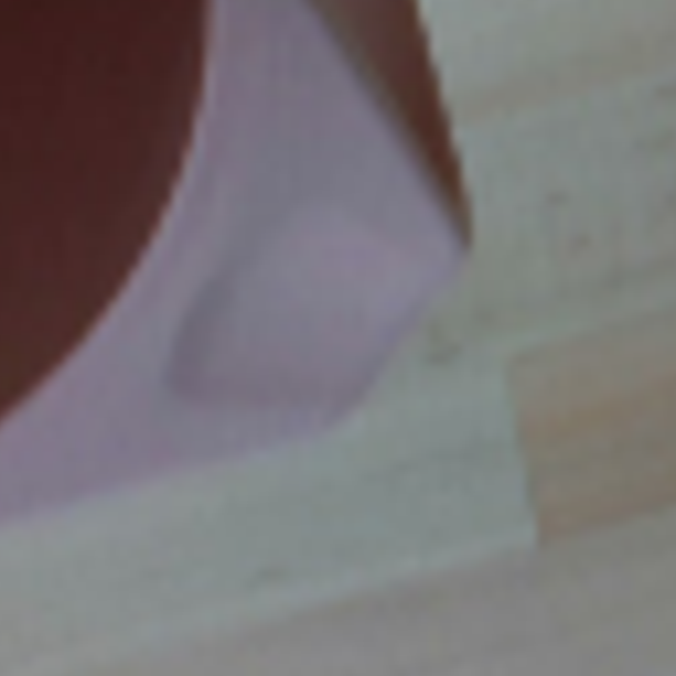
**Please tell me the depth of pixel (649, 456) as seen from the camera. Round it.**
Pixel (649, 456) sits about 24cm away.

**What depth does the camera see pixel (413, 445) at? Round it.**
It's roughly 24cm from the lens.

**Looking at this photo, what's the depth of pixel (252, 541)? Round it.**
I'd estimate 26cm.

